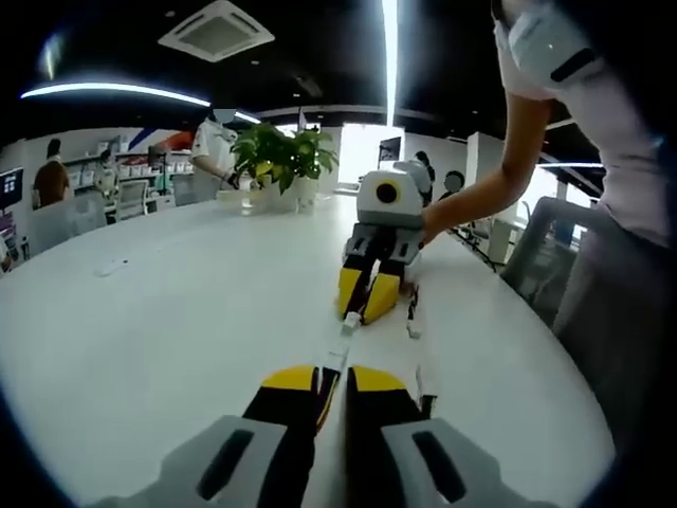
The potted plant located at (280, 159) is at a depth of 63.0 cm.
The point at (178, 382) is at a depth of 9.7 cm.
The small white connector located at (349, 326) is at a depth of 16.6 cm.
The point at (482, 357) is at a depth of 13.9 cm.
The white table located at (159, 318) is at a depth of 14.9 cm.
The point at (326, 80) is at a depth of 315.0 cm.
